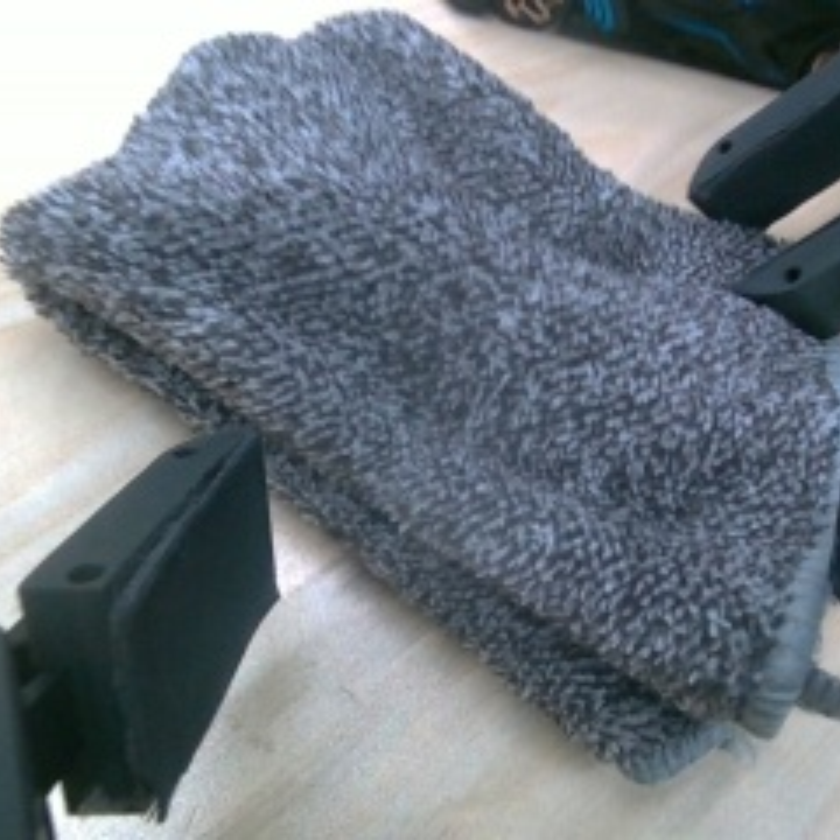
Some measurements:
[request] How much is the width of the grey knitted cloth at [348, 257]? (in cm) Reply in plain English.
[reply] The physical width of the grey knitted cloth at [348, 257] comes out to 11.4 centimetres.
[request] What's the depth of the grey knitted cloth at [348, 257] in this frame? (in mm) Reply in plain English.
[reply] The range from the camera to the grey knitted cloth at [348, 257] is 101 millimetres.
